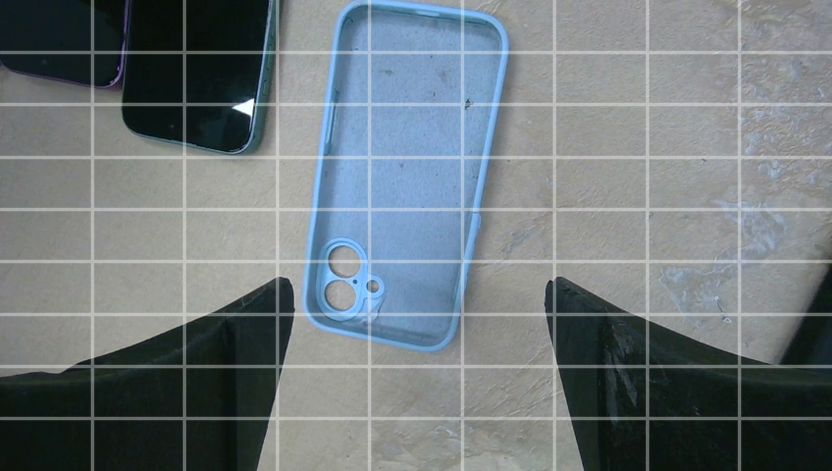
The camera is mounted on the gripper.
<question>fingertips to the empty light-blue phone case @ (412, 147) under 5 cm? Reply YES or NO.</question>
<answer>NO</answer>
